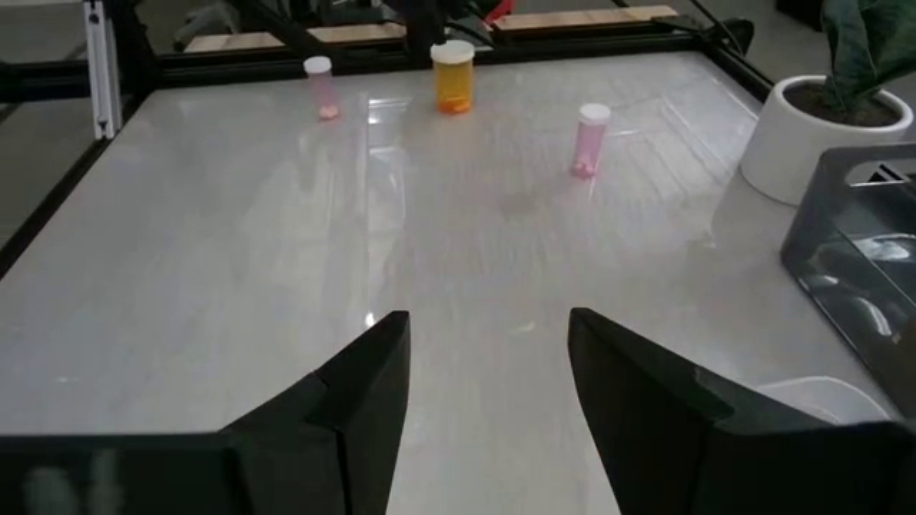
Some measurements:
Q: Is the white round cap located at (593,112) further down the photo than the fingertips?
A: no
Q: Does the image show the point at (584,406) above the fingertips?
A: no
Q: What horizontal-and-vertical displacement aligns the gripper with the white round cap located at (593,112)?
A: 10.5 centimeters to the right, 3.0 centimeters up
